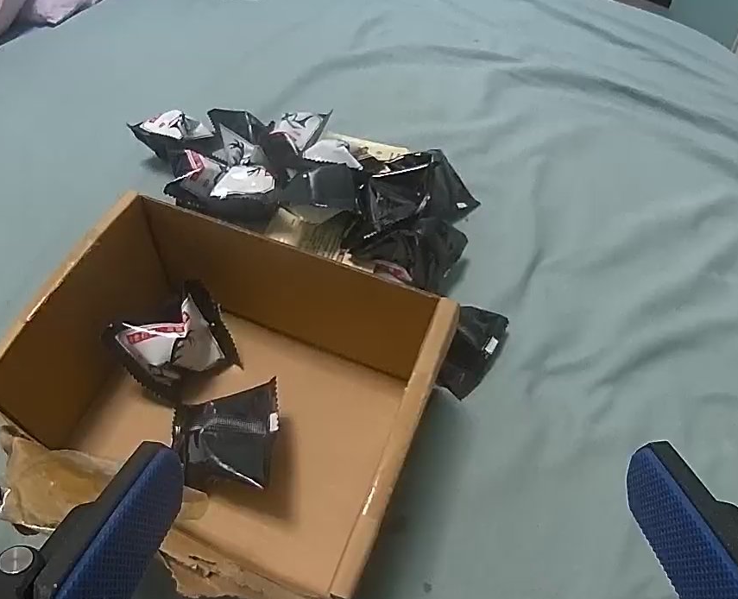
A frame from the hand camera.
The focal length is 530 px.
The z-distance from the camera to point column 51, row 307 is 22 cm.
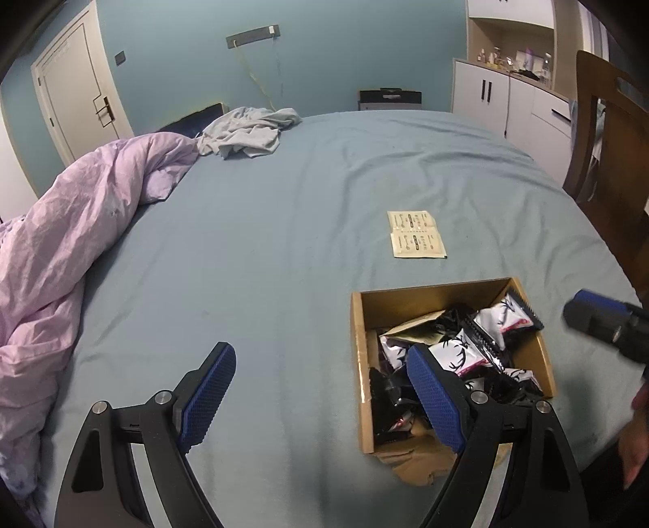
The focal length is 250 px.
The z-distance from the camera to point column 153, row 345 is 29 cm.
